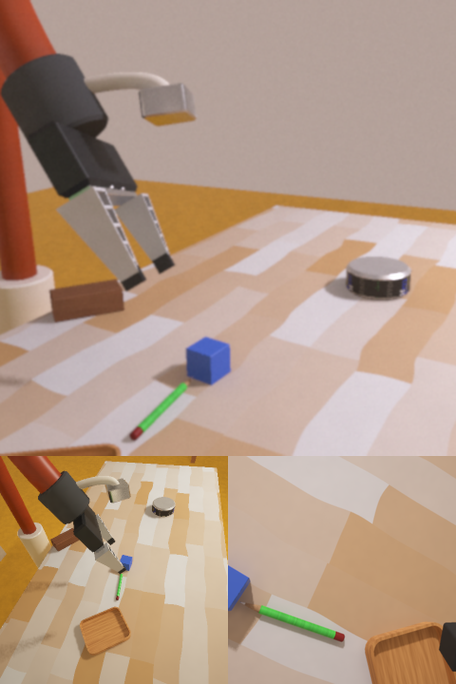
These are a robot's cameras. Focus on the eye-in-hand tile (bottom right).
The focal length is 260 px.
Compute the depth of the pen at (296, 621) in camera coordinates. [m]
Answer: About 0.240 m
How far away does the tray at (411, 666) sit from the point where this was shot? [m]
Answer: About 0.274 m
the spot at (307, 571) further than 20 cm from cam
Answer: Yep
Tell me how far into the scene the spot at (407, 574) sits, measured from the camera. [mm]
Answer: About 291 mm
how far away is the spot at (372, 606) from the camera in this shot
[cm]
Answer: About 27.4 cm
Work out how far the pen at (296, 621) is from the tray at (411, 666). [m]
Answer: About 0.129 m
